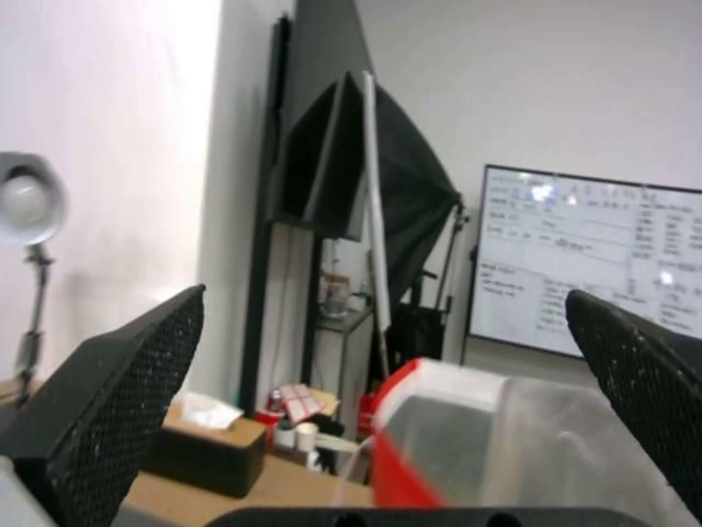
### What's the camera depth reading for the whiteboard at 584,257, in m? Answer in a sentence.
Its depth is about 2.43 m.

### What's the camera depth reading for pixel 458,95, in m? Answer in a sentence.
Its depth is about 2.71 m.

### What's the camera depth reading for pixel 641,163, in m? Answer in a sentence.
Its depth is about 2.42 m.

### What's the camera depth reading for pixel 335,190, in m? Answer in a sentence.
Its depth is about 1.26 m.

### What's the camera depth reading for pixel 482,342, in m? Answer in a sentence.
Its depth is about 2.83 m.

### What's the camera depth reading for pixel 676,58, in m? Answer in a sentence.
Its depth is about 2.39 m.

